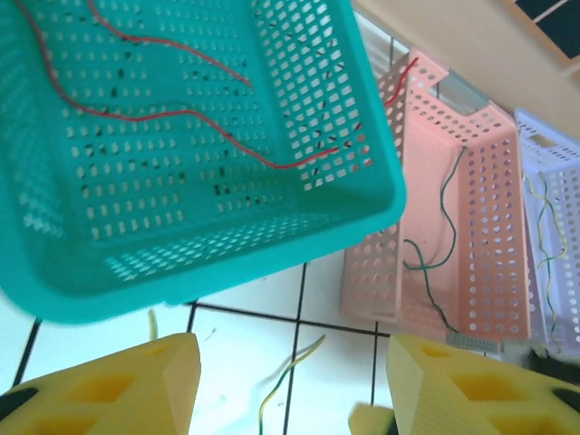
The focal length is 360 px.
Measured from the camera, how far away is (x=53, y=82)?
0.254 meters

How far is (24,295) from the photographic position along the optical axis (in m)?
0.144

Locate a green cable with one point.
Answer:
[425,266]

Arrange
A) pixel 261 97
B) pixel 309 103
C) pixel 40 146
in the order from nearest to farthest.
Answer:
pixel 40 146 → pixel 309 103 → pixel 261 97

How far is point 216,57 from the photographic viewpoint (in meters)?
0.335

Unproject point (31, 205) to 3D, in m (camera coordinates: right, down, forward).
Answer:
(-0.125, -0.007, 0.172)

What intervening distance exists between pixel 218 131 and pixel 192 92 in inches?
1.59

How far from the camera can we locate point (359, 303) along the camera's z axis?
0.332 meters

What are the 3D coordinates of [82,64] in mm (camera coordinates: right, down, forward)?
(-157, -118, 270)

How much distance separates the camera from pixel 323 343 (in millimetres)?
341

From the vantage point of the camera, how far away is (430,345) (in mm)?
82

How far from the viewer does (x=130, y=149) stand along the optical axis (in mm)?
279

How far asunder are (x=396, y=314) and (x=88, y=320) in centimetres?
21.8

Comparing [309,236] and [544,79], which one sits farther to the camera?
[544,79]

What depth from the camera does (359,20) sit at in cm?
46.8

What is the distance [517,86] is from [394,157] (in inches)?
18.78

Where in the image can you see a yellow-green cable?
(544, 227)

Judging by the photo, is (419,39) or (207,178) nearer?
(207,178)

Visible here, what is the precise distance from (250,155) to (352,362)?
22.6 cm
